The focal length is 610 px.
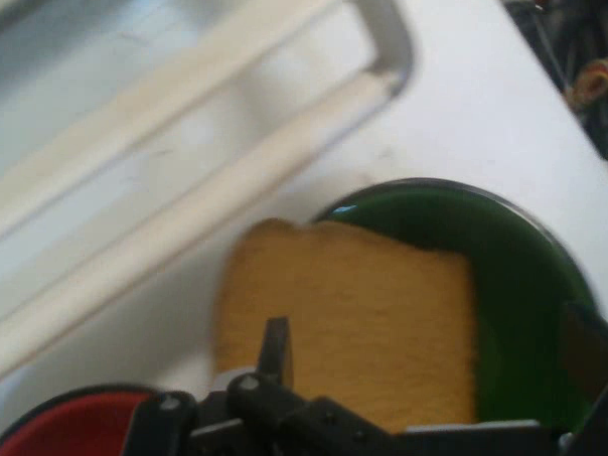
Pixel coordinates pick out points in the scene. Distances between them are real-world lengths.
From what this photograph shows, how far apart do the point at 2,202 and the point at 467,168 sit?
243 mm

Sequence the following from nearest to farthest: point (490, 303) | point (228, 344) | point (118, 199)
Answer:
point (228, 344) < point (490, 303) < point (118, 199)

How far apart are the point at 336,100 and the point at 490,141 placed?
0.142 metres

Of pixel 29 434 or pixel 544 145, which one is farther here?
pixel 544 145

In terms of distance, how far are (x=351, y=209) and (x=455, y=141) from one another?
0.101 metres

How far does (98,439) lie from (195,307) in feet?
0.277

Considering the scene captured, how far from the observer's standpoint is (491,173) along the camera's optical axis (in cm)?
35.0

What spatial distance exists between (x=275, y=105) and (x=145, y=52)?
0.319 ft

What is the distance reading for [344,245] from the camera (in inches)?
11.17

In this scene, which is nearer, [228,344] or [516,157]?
[228,344]

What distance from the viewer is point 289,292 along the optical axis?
0.881 feet

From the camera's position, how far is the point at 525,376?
294 mm

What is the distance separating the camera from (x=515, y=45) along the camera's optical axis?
0.371 m

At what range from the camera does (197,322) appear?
0.351 meters

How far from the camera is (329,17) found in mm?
393

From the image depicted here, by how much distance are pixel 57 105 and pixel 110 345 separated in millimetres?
164

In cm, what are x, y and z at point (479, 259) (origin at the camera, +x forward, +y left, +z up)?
(30.7, -8.8, -1.6)

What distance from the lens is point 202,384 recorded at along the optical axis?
0.340 m

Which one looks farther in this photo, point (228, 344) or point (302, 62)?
point (302, 62)

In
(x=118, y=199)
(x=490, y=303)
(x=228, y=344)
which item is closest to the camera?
(x=228, y=344)

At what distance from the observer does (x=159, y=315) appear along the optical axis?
1.163 feet

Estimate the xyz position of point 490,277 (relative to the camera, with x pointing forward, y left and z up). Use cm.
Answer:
(30.7, -9.4, -2.5)

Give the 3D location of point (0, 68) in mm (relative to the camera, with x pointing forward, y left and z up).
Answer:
(413, 203, 107)
